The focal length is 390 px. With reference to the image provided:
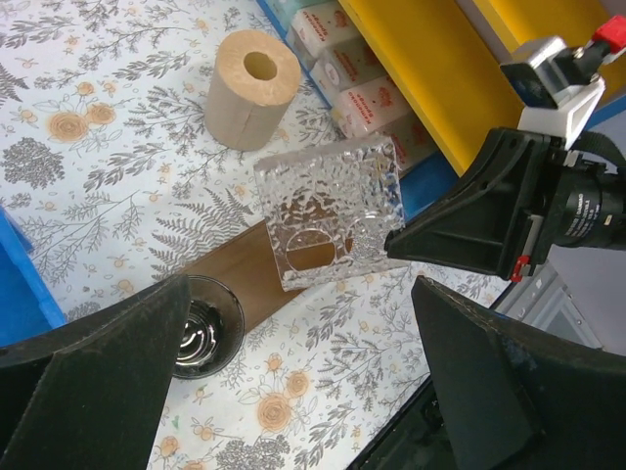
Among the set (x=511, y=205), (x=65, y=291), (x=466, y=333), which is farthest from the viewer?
(x=65, y=291)

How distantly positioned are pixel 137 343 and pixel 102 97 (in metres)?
0.470

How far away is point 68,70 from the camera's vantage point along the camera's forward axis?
46.7 centimetres

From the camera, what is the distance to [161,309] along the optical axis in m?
0.121

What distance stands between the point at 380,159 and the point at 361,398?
0.338 m

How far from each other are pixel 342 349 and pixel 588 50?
39.1 cm

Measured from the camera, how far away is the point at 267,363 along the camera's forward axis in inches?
17.93

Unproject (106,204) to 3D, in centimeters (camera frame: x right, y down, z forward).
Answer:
(-22.9, -4.0, 43.8)

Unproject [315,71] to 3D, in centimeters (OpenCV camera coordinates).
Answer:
(1.5, -25.4, 58.3)

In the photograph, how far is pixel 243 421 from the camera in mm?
426

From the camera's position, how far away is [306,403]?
0.459 m

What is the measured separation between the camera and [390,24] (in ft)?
1.645

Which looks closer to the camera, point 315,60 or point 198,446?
point 198,446

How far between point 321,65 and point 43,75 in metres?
0.361

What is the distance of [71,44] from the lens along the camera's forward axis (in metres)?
0.479

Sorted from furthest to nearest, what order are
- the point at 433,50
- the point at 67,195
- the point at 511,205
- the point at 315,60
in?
1. the point at 315,60
2. the point at 433,50
3. the point at 67,195
4. the point at 511,205

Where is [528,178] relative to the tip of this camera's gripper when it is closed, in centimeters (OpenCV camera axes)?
(14.9, -5.7, 10.1)

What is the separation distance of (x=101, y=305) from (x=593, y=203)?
1.476 ft

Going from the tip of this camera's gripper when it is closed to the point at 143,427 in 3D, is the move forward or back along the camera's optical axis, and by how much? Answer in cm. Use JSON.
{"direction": "back", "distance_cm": 4.2}

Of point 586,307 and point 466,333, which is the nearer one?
point 466,333

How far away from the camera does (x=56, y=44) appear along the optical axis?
47.1 centimetres

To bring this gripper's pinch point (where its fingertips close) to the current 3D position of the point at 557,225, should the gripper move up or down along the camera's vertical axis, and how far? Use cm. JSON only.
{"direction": "up", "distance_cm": 2.7}

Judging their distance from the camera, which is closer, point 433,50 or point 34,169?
point 34,169

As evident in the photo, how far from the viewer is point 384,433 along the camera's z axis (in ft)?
1.608

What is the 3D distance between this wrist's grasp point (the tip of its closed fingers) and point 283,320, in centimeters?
34.0

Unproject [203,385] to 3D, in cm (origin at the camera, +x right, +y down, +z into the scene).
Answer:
(-11.2, 16.2, 42.2)

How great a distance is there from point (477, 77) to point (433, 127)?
5.47 inches
